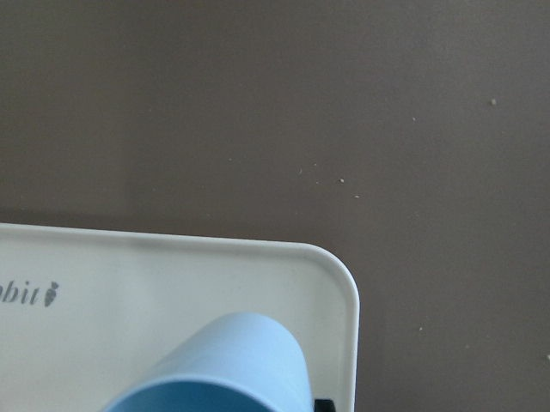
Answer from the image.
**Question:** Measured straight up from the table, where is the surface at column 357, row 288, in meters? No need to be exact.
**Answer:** 0.00

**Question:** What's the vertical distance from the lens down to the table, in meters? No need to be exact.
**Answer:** 0.24

